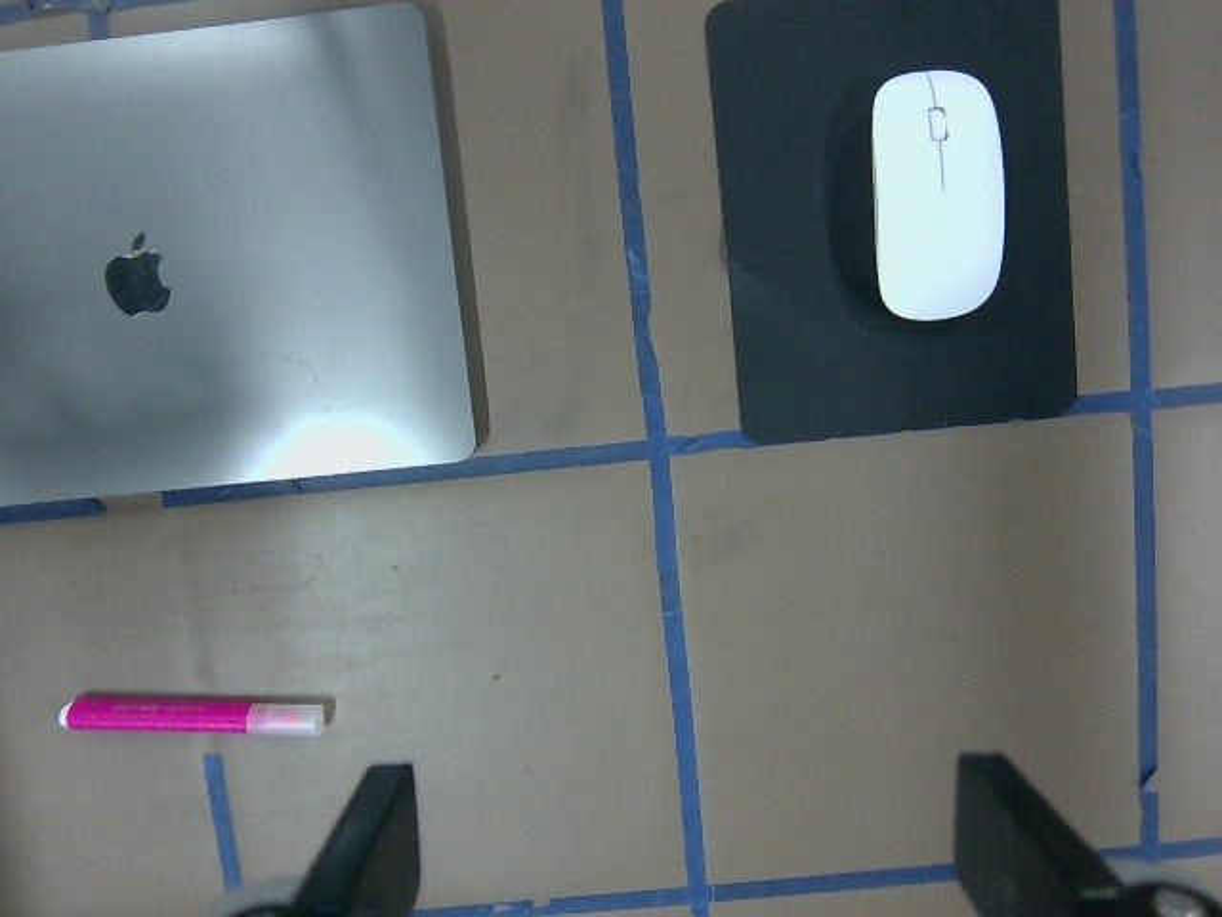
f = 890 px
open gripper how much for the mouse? 5.8 cm
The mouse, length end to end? 11.2 cm
